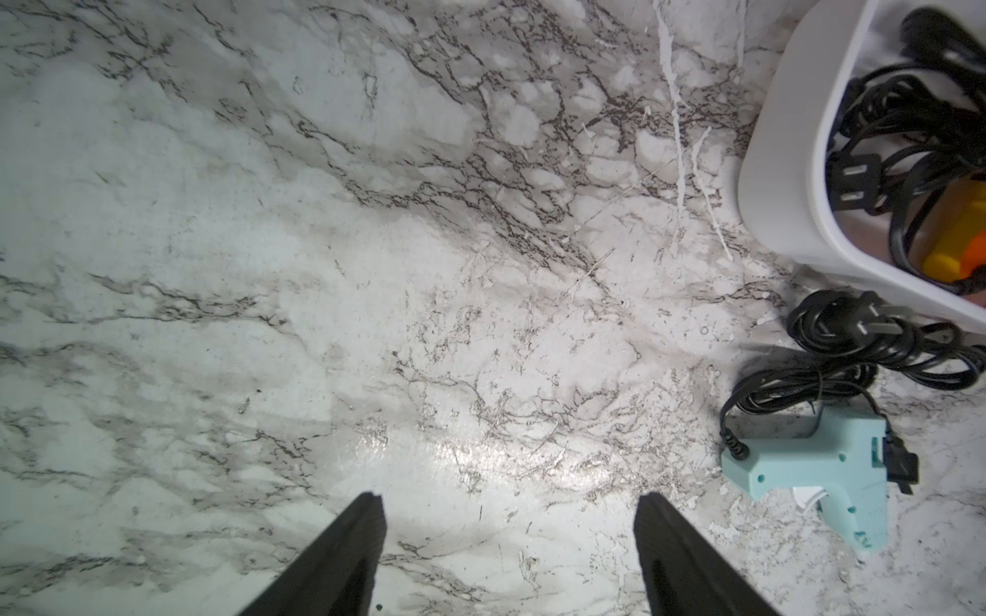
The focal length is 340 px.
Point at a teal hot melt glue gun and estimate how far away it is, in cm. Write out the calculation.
Location: (830, 463)
Edges: (728, 478), (887, 478)
Apparent span = 887 - 728 = 159 px
Actual span ≈ 11.1 cm
Distance = focal length * actual span / apparent span = 340 * 11.1 / 159 = 23.7 cm
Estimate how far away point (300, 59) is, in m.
0.180
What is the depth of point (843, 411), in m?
0.234
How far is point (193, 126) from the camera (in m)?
0.179
